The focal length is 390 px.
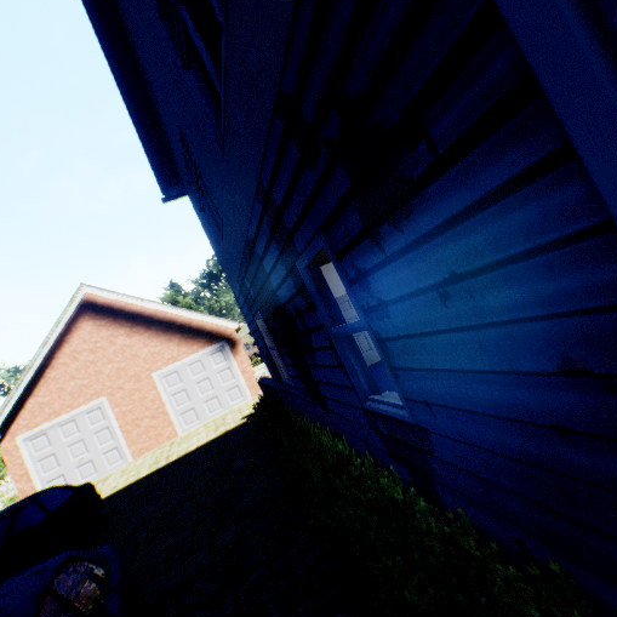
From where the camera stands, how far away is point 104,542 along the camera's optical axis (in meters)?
9.21

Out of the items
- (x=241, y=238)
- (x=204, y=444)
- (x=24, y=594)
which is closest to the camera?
(x=24, y=594)

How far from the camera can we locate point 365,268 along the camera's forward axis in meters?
2.53

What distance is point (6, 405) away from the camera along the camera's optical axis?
1606 cm

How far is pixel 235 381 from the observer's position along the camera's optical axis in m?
18.6

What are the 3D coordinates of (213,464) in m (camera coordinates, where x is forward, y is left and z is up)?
(11.26, 2.63, -4.33)

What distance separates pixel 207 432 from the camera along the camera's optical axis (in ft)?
53.7

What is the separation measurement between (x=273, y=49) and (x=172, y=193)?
9.30m

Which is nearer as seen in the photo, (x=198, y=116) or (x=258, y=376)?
(x=198, y=116)

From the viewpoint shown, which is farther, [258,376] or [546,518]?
[258,376]

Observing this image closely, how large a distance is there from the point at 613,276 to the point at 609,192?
0.25 metres

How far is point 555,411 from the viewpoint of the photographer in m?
1.53

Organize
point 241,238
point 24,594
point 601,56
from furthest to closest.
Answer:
point 241,238 > point 24,594 > point 601,56

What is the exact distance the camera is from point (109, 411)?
1729 centimetres

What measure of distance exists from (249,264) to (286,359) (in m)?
1.87

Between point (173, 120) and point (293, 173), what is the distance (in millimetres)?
5641

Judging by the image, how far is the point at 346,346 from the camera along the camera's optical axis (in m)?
3.81

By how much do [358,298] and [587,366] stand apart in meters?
1.69

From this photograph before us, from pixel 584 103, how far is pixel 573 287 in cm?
55

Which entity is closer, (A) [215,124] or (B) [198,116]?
(A) [215,124]

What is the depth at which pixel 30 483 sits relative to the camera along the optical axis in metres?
16.4

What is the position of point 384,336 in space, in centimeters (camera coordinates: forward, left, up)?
(272, -54, -19)

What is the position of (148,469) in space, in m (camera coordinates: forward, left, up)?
(15.00, 5.91, -5.91)
